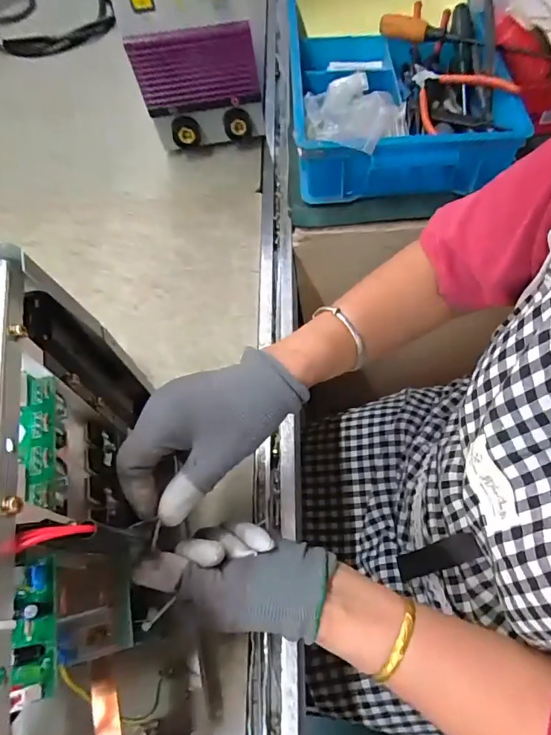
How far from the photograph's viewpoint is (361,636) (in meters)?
0.298

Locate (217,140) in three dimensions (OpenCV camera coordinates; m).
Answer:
(-0.077, -0.324, 0.677)

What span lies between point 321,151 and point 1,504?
465 millimetres

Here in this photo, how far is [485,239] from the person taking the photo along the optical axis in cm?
32.9

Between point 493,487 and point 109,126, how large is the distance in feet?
2.359

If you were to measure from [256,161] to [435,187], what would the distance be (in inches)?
10.47

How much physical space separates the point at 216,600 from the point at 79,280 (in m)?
0.441

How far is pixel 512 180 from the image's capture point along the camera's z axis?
0.312 metres

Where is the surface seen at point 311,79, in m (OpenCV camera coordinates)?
(0.054, -0.391, 0.628)

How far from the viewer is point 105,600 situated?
1.011 ft

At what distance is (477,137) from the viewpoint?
19.73 inches

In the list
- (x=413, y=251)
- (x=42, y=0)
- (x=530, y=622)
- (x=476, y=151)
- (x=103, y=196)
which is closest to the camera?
(x=530, y=622)

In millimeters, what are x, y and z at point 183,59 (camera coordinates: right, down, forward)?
(-106, -372, 582)

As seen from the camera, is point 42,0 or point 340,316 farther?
point 42,0

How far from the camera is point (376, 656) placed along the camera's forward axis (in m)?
0.292

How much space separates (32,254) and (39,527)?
1.611 feet

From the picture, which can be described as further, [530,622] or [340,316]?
[340,316]

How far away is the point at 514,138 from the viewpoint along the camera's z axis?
497 millimetres

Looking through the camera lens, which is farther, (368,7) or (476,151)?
(368,7)

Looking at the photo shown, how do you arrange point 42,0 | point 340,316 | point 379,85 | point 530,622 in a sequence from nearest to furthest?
point 530,622
point 340,316
point 379,85
point 42,0

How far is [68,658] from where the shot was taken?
29.2cm

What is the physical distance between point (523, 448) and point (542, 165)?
0.618ft

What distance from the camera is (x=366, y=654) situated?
29.4 centimetres
